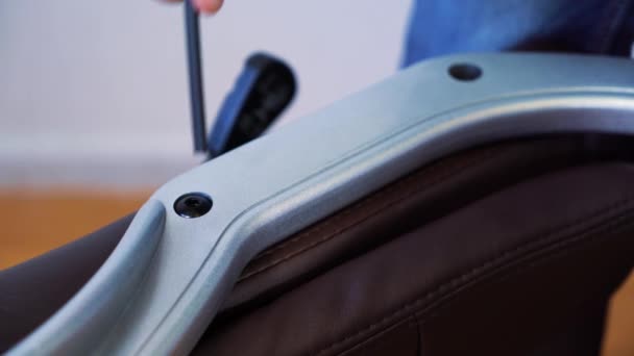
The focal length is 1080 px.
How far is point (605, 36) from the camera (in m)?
0.428
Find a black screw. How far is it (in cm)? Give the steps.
Pixel: (193, 205)
Opposite edges: (174, 207), (213, 203)
Size in pixels = √((213 − 174)² + (207 − 203)²) = 39 px
Physical size ≈ 1.3 cm
Distance from the camera = focal length × physical size / size in pixels = 1080 × 1.3 / 39 = 36.0 cm
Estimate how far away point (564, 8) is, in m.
0.417
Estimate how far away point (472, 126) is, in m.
0.399
